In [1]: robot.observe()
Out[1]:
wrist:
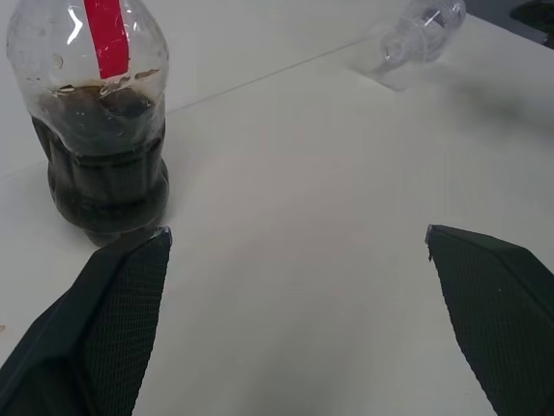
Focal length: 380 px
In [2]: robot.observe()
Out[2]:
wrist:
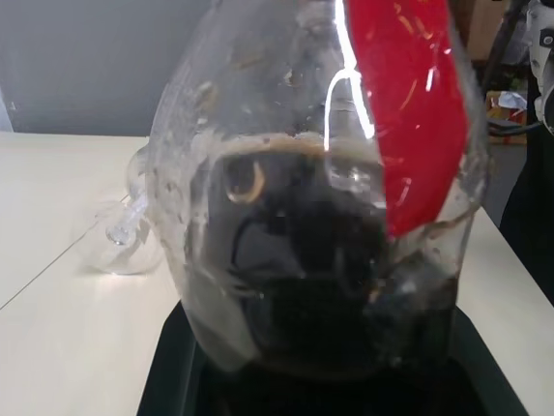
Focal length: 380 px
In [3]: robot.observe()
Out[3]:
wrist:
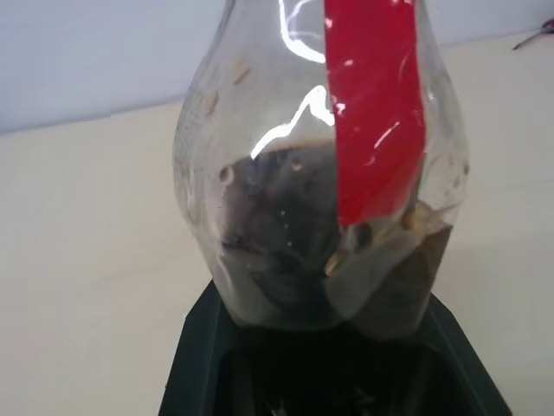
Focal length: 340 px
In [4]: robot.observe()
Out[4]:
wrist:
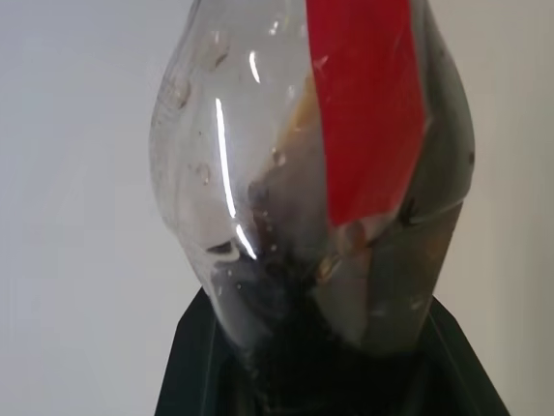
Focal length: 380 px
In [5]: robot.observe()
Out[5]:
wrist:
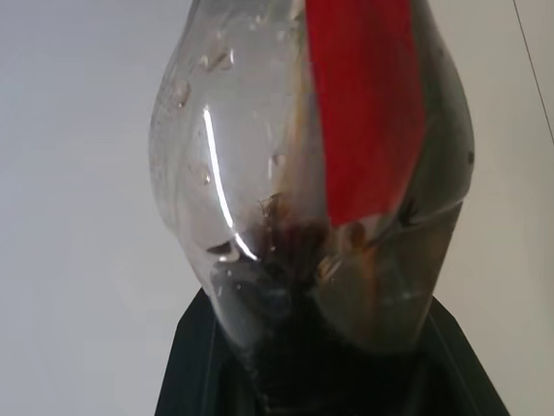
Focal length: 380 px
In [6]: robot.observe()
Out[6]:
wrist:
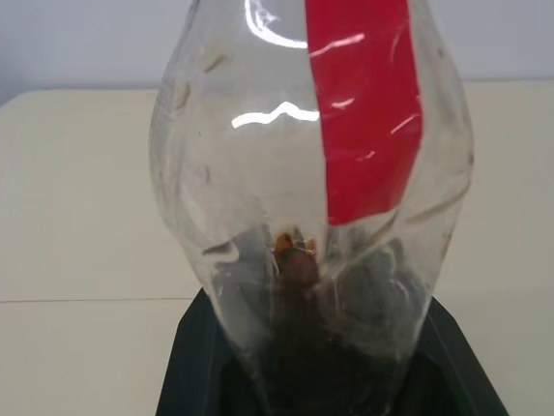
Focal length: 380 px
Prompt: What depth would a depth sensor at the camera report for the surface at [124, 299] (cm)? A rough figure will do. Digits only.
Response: 20

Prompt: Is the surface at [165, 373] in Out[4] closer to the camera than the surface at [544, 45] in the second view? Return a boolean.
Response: true

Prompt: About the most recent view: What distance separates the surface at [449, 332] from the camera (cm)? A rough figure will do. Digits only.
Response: 7

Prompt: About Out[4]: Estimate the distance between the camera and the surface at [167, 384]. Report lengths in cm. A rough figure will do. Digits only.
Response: 6

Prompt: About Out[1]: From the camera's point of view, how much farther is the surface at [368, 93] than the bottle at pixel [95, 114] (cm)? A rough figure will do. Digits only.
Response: 22

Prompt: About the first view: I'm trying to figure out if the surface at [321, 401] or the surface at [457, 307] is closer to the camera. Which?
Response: surface at [457, 307]

